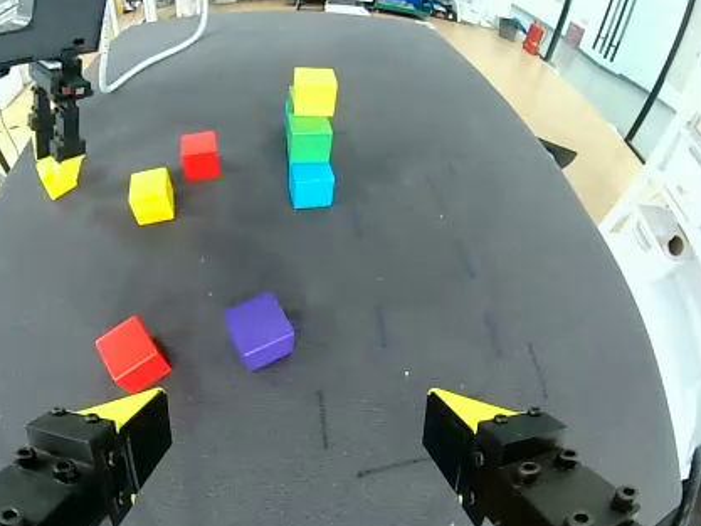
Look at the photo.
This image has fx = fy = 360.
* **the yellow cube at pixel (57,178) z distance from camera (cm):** 26.3
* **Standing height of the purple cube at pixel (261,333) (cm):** 3.0
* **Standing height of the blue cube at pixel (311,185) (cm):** 2.9
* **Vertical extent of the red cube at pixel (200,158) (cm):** 3.0
